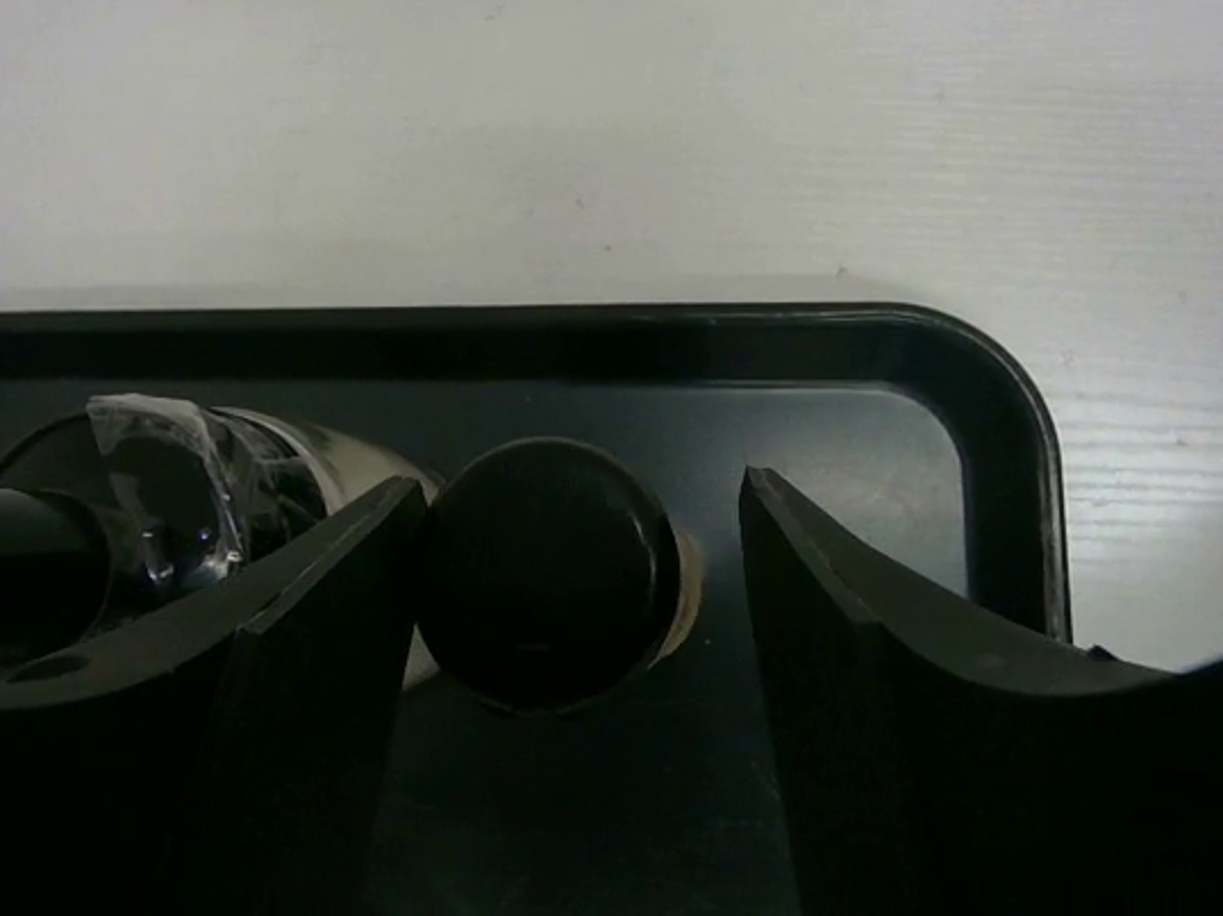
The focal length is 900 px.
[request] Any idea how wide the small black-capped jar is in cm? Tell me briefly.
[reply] 4.0 centimeters or so.
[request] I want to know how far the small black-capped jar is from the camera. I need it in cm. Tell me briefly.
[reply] The small black-capped jar sits about 12.8 centimeters away.
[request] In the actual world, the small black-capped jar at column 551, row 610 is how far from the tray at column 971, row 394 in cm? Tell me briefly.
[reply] Close to 13.5 centimeters.
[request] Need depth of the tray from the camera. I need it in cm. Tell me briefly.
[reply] It's 21.7 centimeters away.
